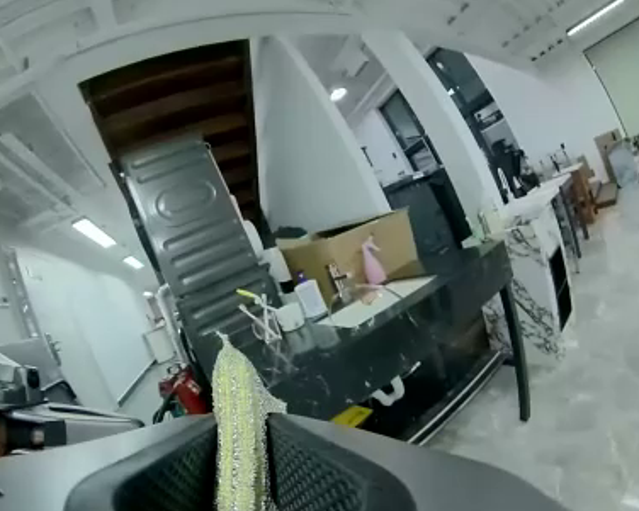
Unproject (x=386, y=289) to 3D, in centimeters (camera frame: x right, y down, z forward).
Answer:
(28.8, 14.1, 110.8)

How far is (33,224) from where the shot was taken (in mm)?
1608

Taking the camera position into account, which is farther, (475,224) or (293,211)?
(293,211)

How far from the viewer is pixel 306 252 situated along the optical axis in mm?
1318

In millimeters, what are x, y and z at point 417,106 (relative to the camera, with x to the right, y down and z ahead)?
(846, -1224, 2031)

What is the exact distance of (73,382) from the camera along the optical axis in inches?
58.80

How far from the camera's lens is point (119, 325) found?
3.03 meters

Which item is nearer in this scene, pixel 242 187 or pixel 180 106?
pixel 180 106

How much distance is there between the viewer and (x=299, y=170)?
2205 mm

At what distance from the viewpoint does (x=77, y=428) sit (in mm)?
100

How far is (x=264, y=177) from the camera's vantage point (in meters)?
2.78

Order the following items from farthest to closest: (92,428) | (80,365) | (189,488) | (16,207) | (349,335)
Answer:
(80,365)
(16,207)
(349,335)
(92,428)
(189,488)

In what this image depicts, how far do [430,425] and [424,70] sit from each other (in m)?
2.39

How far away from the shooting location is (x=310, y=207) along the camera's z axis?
2.30m

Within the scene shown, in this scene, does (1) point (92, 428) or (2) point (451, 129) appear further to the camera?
(2) point (451, 129)

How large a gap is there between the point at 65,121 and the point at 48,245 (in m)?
1.88

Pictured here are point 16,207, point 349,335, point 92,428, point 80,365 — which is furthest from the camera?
point 80,365

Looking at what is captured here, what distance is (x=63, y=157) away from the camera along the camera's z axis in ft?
4.50

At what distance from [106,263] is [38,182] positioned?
81.80 inches

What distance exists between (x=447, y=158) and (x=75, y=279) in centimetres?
445.8

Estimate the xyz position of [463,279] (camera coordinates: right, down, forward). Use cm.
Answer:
(46.8, 6.8, 82.0)

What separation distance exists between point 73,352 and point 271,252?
2378mm

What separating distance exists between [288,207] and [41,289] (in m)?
2.75
